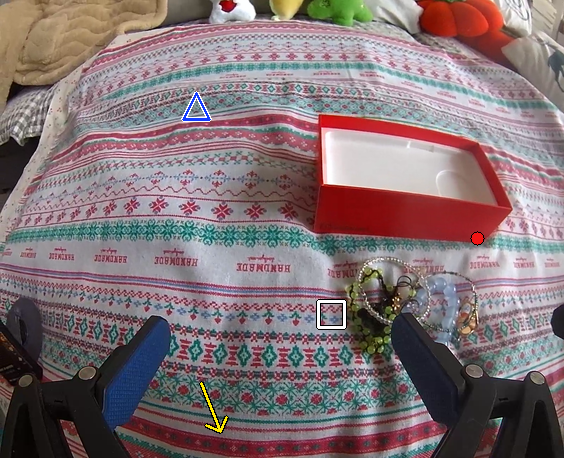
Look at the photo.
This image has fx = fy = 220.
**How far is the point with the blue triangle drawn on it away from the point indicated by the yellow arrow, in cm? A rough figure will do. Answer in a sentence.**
From the point with the blue triangle drawn on it to the point indicated by the yellow arrow it is 35 centimetres.

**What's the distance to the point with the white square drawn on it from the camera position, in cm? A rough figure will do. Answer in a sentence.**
The depth at the point with the white square drawn on it is 18 centimetres.

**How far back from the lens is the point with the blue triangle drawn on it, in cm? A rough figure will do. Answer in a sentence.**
The distance between the lens and the point with the blue triangle drawn on it is 29 centimetres.

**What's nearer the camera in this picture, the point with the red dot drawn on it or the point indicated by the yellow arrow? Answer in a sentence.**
Comparing the point with the red dot drawn on it and the point indicated by the yellow arrow, the smaller distance from the camera belongs to the point indicated by the yellow arrow.

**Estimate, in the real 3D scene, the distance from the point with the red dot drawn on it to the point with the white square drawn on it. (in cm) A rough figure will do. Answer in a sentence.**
The point with the red dot drawn on it and the point with the white square drawn on it are 17 centimetres apart.

